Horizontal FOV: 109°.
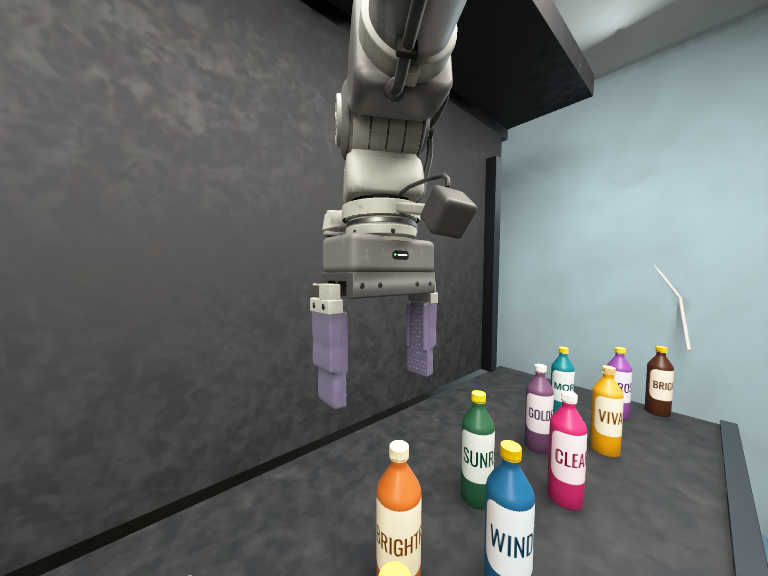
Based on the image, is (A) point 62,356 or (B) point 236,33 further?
(B) point 236,33

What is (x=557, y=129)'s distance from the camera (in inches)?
78.03

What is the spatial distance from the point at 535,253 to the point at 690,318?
90.8cm

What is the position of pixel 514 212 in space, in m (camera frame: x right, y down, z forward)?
(1.053, -0.609, 2.233)

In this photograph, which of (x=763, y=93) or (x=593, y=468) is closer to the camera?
(x=593, y=468)

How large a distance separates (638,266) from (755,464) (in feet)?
3.614

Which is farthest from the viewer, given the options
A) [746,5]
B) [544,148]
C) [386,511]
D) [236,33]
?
[544,148]

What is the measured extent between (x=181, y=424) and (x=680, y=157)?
2.531m

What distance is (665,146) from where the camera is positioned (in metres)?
1.579

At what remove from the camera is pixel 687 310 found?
5.046 ft

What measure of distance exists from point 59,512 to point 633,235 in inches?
100.98

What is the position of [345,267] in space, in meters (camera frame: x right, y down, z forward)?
(-0.029, -0.016, 0.210)

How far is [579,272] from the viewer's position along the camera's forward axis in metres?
1.914

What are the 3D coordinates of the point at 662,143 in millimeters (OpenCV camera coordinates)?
(1598, -829, 1587)

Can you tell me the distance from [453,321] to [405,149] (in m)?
1.206

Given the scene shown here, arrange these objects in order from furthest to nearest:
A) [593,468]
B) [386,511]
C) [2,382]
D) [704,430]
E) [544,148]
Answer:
[544,148]
[704,430]
[593,468]
[2,382]
[386,511]

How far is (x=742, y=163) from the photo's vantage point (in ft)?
4.525

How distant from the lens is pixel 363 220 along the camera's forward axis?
0.730 feet

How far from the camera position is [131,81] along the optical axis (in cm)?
57.4

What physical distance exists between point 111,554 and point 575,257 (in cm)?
243.6

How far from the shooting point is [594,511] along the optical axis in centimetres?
63.2

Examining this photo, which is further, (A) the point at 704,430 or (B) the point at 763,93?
(B) the point at 763,93

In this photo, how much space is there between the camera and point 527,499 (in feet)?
1.408
